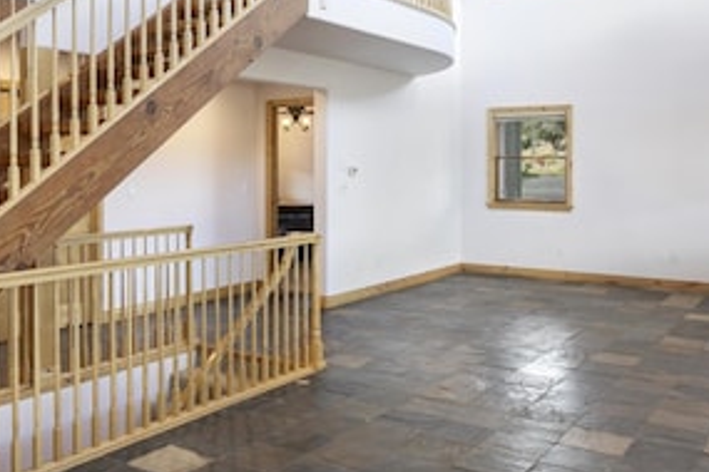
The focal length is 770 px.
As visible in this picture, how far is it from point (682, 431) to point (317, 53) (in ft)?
15.0

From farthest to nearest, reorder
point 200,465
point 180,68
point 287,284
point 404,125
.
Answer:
point 404,125 → point 287,284 → point 180,68 → point 200,465

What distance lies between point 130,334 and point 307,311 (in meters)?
1.66

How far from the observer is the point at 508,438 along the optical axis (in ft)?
14.0

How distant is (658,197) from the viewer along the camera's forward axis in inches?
369

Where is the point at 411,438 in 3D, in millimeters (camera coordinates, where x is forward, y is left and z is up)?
(4216, -282, -1066)

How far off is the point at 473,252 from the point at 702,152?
294cm

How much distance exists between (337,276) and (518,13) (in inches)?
172

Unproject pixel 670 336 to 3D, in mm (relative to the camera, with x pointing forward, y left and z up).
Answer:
(6882, -2616, -824)

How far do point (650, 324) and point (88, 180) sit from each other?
5.43 meters

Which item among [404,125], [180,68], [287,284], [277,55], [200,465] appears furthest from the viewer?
[404,125]

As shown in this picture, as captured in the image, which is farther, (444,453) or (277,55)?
(277,55)

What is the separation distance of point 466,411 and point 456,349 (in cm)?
156

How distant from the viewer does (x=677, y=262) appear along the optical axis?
30.6ft

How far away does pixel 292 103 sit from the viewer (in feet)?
29.6

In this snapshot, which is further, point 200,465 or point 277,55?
point 277,55

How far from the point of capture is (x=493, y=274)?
10285 mm

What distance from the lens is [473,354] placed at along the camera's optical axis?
6.11m

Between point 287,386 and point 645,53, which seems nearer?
point 287,386

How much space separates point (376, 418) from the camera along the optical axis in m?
4.52

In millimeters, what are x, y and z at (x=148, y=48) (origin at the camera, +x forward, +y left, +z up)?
(5012, 1414, 1282)

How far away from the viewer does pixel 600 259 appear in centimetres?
971

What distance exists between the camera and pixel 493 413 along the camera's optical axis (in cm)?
468
